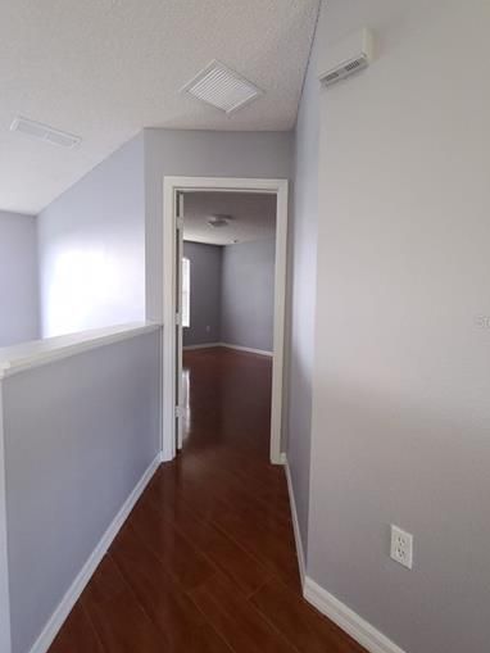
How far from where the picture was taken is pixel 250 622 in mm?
1176

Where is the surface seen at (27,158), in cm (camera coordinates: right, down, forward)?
(-187, -145, 266)

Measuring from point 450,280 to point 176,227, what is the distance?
72.8 inches

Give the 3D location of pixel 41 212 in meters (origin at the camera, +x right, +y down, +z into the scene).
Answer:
(-2.65, -1.50, 4.05)

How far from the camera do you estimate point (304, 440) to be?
144 centimetres

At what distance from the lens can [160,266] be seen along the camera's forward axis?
2.21 m

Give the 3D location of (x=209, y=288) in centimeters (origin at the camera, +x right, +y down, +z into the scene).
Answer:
(-84, -95, 735)

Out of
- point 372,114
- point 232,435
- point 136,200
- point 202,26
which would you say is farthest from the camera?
point 232,435

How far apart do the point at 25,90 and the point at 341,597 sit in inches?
119

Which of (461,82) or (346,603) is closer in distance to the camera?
(461,82)

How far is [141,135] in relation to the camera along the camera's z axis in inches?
86.7

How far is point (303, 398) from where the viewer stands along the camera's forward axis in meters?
1.51

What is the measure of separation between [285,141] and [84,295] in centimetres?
234

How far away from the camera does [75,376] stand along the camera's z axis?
1.25 metres

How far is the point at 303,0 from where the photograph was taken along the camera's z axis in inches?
46.9

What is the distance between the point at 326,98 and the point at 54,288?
12.1 feet

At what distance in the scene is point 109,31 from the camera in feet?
4.53

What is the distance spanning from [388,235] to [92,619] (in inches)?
70.3

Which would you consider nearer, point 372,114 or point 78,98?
point 372,114

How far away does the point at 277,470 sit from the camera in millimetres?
2256

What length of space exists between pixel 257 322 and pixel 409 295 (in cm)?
590

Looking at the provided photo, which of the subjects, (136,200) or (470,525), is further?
(136,200)

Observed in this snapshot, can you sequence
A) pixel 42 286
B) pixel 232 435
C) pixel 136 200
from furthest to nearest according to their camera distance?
pixel 42 286 → pixel 232 435 → pixel 136 200
